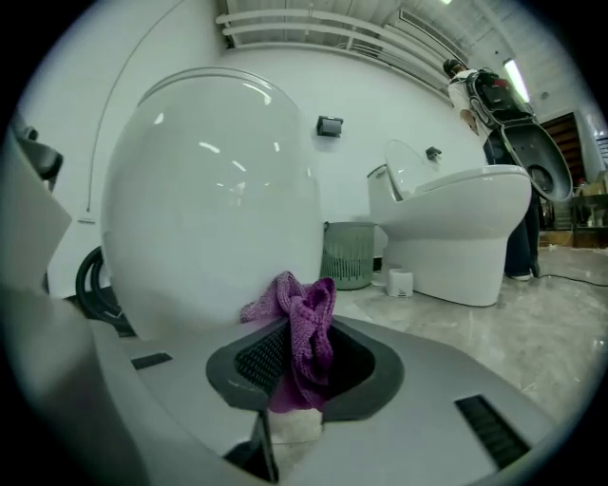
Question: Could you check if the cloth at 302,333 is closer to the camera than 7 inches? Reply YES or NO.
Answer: YES

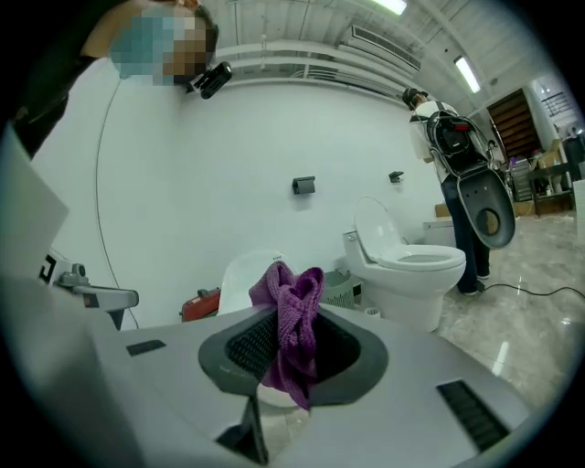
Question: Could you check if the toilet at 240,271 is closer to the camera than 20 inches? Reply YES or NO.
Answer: NO

